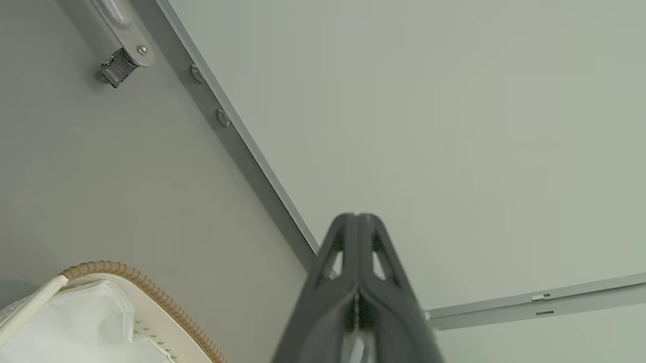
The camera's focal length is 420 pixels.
**Pick the farther one: the spot at (70, 306) or the spot at (174, 42).
1. the spot at (70, 306)
2. the spot at (174, 42)**
2. the spot at (174, 42)

**what depth is the spot at (382, 123) at
1. 54.8 inches
2. 27.9 inches
3. 107.4 inches
4. 14.2 inches**
2. 27.9 inches

**Which one's nearer, the spot at (564, 246) or the spot at (105, 306)?
1. the spot at (105, 306)
2. the spot at (564, 246)**
1. the spot at (105, 306)

**What distance separates the spot at (382, 123) from the spot at (564, 246)?
1. 6.3 inches
2. 10.3 inches
3. 16.8 inches**
3. 16.8 inches

**Any idea how far the spot at (174, 42) is from the spot at (608, 301)?
1. 39.6 inches
2. 68.5 inches**
1. 39.6 inches

**need distance the spot at (105, 306) to the spot at (70, 306)
1. 0.4 inches
2. 1.2 inches
3. 0.7 inches**
2. 1.2 inches

**Report the depth value at the spot at (608, 301).
1. 31.6 inches
2. 17.0 inches
3. 58.7 inches**
1. 31.6 inches

